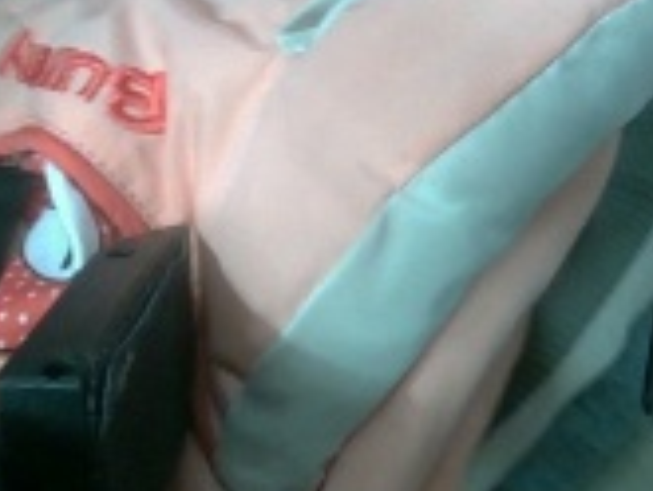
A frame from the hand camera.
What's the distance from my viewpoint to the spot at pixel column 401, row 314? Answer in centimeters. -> 8.0 centimeters.
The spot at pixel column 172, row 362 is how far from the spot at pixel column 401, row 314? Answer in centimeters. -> 2.2 centimeters.
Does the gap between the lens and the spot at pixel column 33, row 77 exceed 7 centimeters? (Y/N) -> Y.
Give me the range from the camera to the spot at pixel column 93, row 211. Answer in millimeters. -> 92 millimeters.
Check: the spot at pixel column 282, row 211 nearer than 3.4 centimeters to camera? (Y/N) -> N.
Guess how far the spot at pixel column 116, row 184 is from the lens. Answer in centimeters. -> 9.0 centimeters.
